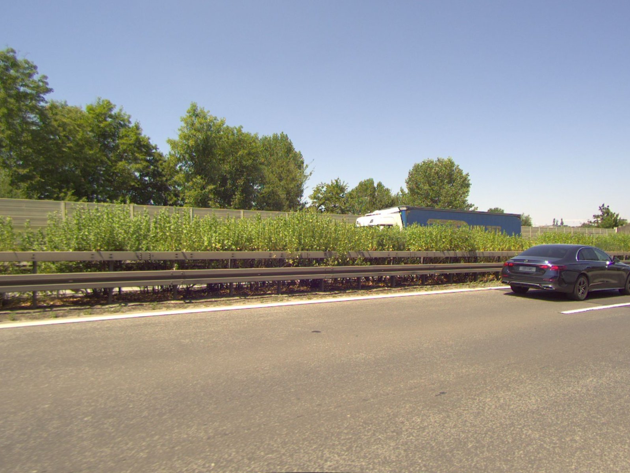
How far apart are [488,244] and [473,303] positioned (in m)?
6.61

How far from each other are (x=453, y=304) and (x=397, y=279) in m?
3.75

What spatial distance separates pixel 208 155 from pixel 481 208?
23.8m

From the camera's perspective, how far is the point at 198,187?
32.9 metres

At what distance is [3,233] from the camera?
7.57m

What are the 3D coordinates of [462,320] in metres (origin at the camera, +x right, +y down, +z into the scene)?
(2.72, 1.48, 7.14)

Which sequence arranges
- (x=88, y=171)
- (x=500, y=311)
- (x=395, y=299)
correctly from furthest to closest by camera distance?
1. (x=88, y=171)
2. (x=395, y=299)
3. (x=500, y=311)

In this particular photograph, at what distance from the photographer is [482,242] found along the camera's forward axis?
1485 centimetres

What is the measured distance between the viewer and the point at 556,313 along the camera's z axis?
7.94 metres

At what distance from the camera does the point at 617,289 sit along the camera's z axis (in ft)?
40.3

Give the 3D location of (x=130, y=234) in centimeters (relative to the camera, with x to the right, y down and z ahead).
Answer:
(-413, -5, 863)

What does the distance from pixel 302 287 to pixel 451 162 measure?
5010 centimetres

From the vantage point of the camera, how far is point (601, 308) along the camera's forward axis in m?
8.62

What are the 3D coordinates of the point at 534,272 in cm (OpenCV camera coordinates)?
(537, 85, 950)

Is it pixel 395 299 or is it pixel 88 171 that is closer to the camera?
pixel 395 299

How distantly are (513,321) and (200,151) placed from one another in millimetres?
31247

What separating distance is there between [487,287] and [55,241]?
988cm

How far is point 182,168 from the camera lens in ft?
119

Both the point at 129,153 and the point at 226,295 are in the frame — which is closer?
the point at 226,295

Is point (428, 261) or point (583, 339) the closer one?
point (583, 339)

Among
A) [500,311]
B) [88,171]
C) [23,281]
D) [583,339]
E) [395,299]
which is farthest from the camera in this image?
[88,171]

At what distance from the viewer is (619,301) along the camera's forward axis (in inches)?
383

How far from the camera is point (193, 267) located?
385 inches
